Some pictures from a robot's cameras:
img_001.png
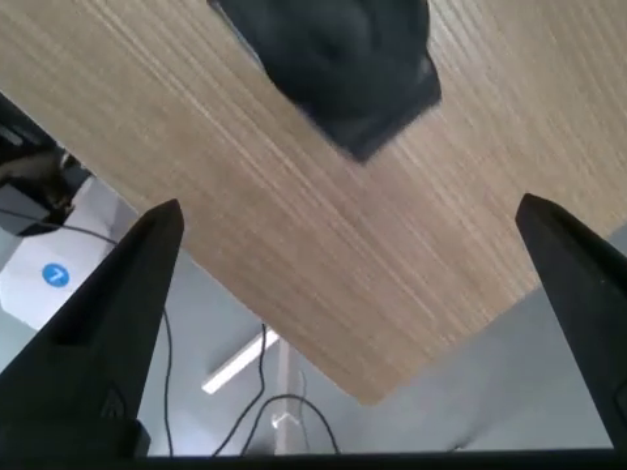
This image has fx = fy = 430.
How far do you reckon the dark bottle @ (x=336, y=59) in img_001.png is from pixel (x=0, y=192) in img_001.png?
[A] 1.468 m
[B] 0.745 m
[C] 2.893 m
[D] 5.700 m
[B] 0.745 m
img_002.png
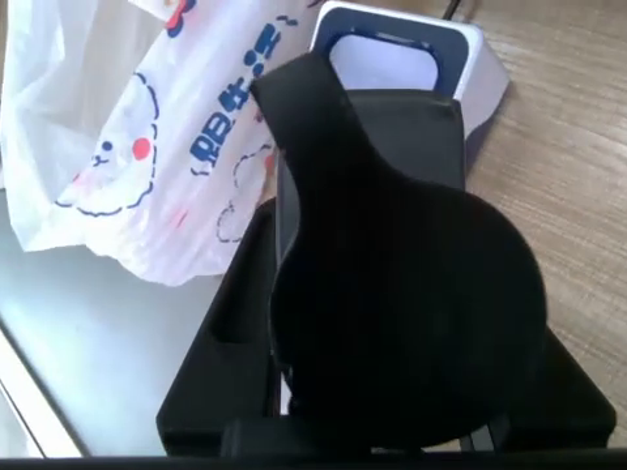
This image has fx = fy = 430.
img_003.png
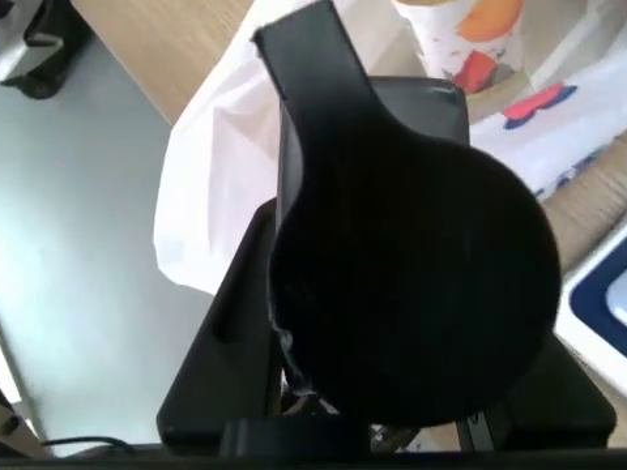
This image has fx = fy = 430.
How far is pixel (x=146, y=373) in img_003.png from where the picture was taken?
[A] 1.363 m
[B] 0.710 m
[A] 1.363 m
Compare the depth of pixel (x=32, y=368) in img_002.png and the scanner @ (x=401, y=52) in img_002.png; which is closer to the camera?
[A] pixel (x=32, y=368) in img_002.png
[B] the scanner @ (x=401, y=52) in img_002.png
[B] the scanner @ (x=401, y=52) in img_002.png
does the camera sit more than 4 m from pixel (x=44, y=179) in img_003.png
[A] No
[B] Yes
[A] No
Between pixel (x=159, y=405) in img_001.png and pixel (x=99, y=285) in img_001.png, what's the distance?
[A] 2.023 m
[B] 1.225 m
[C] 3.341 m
[B] 1.225 m
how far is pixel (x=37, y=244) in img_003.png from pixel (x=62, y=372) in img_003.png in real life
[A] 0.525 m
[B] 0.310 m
[A] 0.525 m
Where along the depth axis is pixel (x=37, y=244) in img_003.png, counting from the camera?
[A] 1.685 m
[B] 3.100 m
[A] 1.685 m
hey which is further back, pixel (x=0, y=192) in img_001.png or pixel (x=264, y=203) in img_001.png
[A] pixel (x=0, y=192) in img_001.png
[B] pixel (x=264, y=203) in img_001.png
[A] pixel (x=0, y=192) in img_001.png
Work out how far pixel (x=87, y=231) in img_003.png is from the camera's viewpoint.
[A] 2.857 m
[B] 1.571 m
[B] 1.571 m
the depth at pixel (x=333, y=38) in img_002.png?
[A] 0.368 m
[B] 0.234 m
[B] 0.234 m
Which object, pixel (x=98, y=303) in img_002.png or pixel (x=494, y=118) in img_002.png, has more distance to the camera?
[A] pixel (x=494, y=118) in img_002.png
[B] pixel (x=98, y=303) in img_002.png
[B] pixel (x=98, y=303) in img_002.png
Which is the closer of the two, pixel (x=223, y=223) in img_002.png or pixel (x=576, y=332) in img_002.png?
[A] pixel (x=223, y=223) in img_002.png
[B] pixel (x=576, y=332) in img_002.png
[B] pixel (x=576, y=332) in img_002.png
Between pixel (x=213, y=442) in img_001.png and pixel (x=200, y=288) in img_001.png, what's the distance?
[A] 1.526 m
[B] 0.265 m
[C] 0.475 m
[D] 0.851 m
[C] 0.475 m
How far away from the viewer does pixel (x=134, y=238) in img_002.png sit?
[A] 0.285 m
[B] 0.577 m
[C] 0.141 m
[A] 0.285 m
